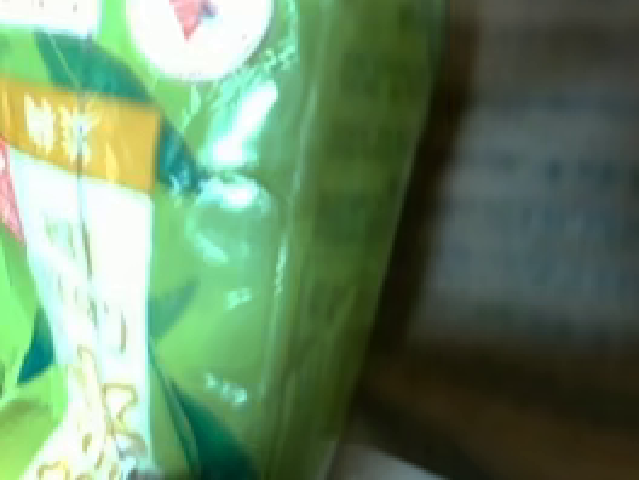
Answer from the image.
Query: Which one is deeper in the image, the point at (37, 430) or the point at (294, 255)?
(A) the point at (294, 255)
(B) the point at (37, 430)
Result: (B) the point at (37, 430)
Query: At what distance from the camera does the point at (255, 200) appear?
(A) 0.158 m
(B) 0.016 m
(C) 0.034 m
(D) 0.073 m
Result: (D) 0.073 m
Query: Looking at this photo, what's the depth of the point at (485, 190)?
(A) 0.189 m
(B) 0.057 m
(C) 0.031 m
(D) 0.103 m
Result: (D) 0.103 m
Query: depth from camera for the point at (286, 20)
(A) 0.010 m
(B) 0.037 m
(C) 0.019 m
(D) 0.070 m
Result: (D) 0.070 m
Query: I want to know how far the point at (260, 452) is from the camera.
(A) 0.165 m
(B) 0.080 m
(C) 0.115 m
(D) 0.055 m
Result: (B) 0.080 m
